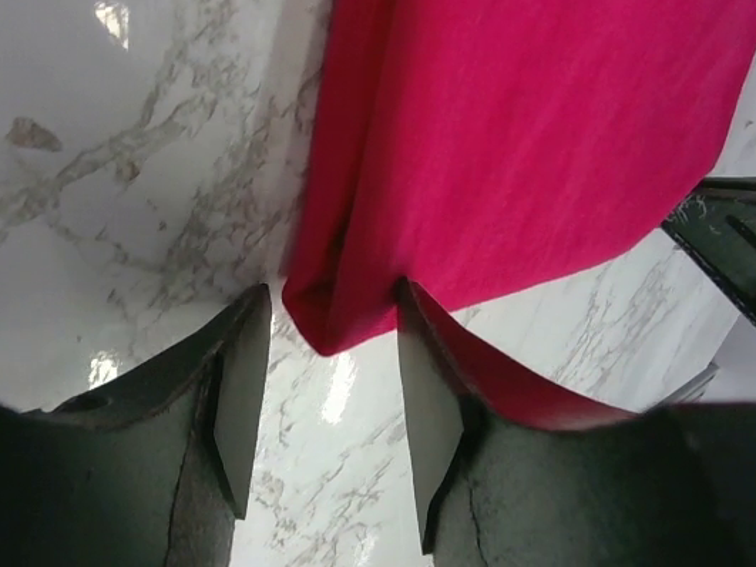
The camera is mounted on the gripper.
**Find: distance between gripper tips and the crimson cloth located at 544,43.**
8.9 centimeters

